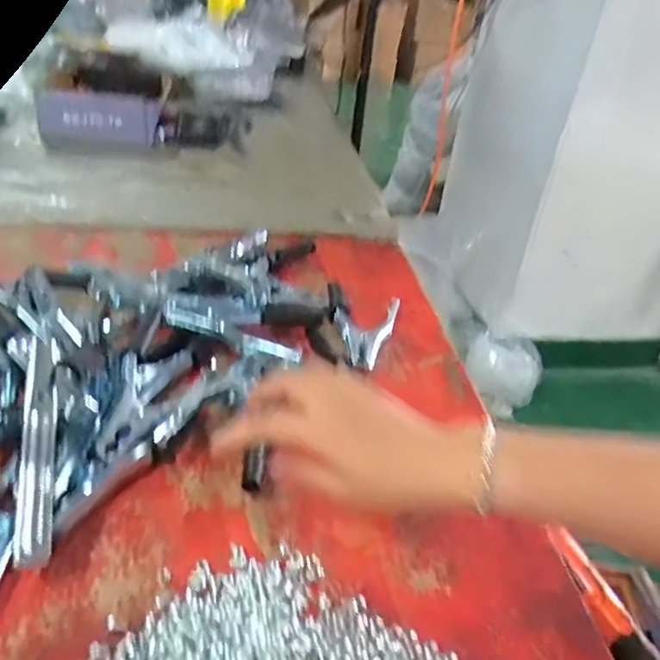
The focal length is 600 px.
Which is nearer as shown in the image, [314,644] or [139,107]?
[314,644]

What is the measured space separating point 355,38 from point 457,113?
1.518 ft

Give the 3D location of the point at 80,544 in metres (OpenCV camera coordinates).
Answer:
(-0.164, 0.141, 0.393)

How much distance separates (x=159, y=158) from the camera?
1.031 m

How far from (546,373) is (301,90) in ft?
4.193

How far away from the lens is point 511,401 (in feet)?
6.116

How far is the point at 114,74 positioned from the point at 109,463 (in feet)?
3.883

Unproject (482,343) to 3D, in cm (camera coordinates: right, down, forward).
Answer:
(46.2, 4.1, 181.1)

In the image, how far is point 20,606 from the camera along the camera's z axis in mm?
353

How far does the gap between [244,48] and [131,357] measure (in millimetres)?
1171

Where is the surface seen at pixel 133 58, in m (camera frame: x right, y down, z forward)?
(-0.438, -0.607, 1.332)

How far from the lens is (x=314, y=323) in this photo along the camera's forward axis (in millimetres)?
607

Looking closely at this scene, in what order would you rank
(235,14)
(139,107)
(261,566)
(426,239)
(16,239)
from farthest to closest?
1. (235,14)
2. (426,239)
3. (139,107)
4. (16,239)
5. (261,566)

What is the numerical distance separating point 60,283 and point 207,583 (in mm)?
355

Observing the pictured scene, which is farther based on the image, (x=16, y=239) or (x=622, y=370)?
(x=622, y=370)

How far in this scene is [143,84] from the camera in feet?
4.452

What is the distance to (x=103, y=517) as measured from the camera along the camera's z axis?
0.414 meters

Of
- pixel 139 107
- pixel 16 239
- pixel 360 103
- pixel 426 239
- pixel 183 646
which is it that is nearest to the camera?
pixel 183 646

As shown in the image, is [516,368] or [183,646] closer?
[183,646]

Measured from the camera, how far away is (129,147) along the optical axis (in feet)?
3.426

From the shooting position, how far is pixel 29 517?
1.153 feet

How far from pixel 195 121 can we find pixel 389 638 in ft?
3.091

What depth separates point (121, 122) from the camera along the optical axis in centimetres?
102.9
